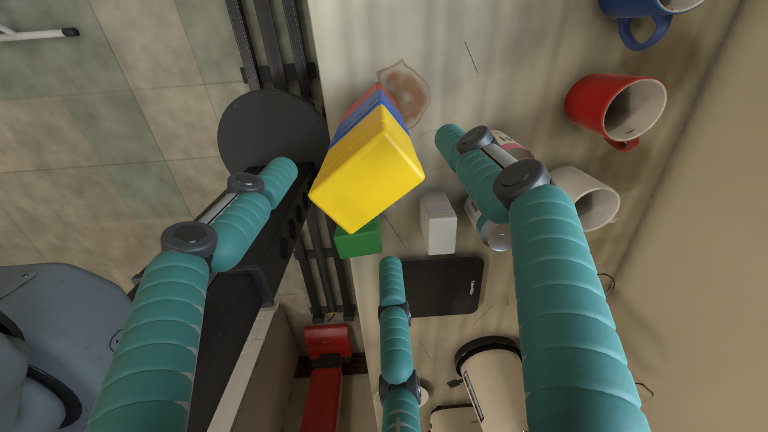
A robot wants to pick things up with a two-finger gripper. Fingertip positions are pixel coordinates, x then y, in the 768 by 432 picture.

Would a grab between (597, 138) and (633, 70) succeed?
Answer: Yes

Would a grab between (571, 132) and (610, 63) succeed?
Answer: No

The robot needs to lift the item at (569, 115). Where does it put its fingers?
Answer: [[597, 138], [638, 71]]

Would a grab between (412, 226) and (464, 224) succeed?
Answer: Yes

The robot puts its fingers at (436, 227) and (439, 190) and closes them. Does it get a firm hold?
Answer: No

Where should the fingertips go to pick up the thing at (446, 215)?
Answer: [[418, 227], [458, 224]]

